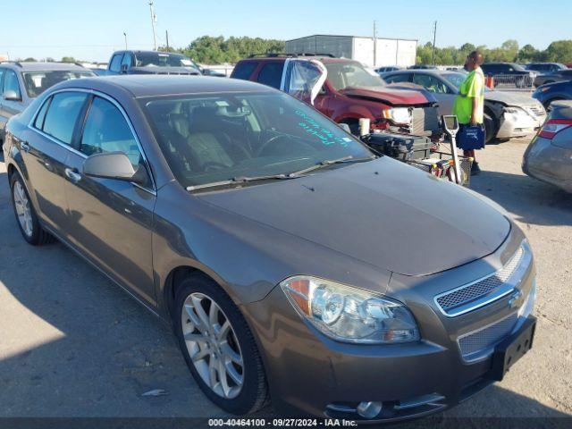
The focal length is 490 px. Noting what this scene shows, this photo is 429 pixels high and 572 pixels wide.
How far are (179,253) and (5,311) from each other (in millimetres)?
2029

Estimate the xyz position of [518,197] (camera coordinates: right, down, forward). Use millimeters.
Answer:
(3124, -234, 6578)

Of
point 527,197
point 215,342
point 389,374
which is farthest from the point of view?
point 527,197

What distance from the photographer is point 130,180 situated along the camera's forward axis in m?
2.90

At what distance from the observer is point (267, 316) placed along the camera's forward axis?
2.13 meters

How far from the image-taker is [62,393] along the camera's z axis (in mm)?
2773

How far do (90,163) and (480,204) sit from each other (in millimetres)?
2338

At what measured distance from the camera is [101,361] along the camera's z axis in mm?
3055

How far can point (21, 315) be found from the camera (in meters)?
3.64

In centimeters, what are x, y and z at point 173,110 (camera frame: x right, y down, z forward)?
(-74, -69, 323)

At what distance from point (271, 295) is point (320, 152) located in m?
1.58

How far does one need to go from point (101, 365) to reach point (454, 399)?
2073mm

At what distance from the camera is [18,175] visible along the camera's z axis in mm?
4949

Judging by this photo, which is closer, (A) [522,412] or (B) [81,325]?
(A) [522,412]

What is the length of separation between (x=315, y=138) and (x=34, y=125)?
271 cm

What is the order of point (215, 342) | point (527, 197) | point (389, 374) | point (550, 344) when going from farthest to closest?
point (527, 197)
point (550, 344)
point (215, 342)
point (389, 374)

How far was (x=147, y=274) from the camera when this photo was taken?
2.92 m

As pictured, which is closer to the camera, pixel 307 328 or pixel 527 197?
pixel 307 328

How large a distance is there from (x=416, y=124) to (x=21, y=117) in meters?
5.82

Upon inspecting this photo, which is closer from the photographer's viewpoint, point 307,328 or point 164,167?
point 307,328

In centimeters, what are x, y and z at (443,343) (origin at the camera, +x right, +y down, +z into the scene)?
(66, 54, 204)

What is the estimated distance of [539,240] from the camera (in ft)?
16.2

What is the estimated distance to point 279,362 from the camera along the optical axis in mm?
2133
